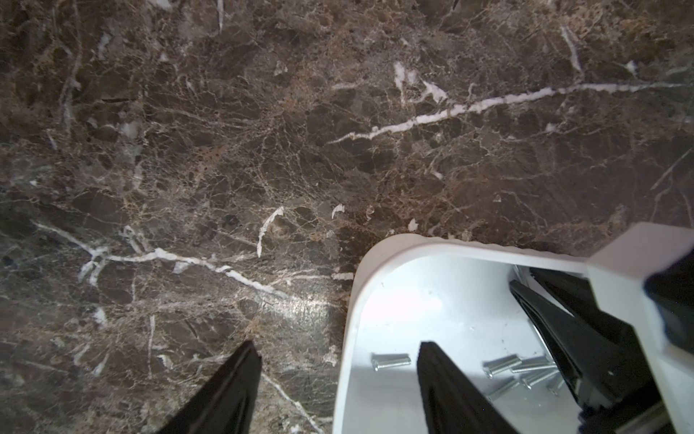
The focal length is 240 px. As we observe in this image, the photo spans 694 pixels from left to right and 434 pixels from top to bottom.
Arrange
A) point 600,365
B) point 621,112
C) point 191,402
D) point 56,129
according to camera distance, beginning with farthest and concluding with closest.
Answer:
1. point 621,112
2. point 56,129
3. point 600,365
4. point 191,402

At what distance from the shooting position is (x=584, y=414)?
5.89 inches

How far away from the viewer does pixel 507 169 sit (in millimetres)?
191

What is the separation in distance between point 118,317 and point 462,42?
0.323m

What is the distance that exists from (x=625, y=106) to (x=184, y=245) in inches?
13.93

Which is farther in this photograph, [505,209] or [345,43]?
[505,209]

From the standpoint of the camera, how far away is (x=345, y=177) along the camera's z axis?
18.4 cm

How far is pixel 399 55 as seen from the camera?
0.171 meters

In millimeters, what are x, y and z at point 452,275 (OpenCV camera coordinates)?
(93, 46, 201)

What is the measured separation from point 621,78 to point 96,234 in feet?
1.340

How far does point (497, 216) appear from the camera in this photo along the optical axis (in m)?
0.197

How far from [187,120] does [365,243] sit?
0.153 meters

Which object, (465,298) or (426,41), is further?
(465,298)

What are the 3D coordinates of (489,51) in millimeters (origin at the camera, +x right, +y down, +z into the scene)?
(109, -111, 175)

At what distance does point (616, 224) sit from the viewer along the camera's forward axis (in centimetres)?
20.6

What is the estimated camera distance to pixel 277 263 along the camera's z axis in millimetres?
192

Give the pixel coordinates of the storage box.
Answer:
(351, 312)

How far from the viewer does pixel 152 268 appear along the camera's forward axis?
0.186 meters
